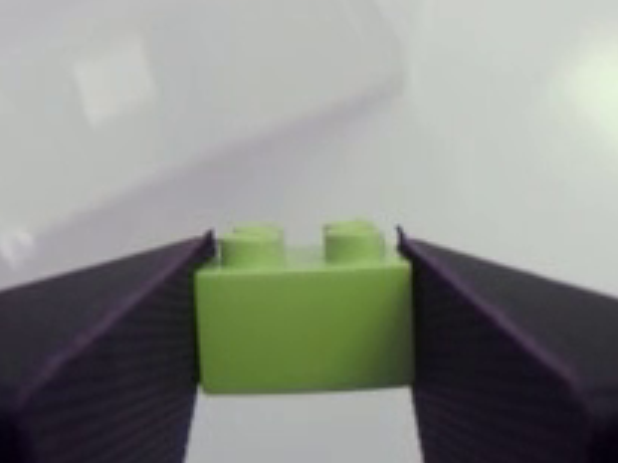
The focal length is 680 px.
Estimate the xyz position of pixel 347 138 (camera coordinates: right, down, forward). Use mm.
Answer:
(18, -42, 308)

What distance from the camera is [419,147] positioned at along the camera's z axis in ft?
0.995

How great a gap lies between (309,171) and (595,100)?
0.141m

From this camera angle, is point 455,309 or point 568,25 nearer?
point 455,309

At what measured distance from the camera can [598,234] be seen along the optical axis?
0.281 m

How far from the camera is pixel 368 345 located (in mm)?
100

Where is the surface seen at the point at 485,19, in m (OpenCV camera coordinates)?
(0.089, -0.104, 0.319)

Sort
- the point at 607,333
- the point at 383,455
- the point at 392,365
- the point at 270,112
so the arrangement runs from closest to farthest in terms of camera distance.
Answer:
the point at 607,333, the point at 392,365, the point at 383,455, the point at 270,112

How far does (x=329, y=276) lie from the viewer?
3.85 inches

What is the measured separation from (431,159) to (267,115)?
0.076 meters

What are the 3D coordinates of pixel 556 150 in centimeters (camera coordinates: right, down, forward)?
(11.3, -3.3, 29.5)

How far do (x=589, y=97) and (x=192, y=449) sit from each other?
24.0 cm

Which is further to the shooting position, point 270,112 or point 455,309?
point 270,112

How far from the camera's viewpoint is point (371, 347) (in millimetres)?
100

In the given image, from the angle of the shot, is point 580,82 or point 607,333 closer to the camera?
point 607,333

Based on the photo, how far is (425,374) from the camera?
93mm

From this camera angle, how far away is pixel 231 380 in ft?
0.333

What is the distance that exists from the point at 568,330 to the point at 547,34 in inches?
11.39

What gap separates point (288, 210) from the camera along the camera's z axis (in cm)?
30.2

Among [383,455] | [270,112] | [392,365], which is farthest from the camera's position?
[270,112]

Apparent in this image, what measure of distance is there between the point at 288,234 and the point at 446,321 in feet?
0.718

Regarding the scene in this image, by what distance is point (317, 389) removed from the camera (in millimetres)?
102

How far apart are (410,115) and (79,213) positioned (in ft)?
0.537
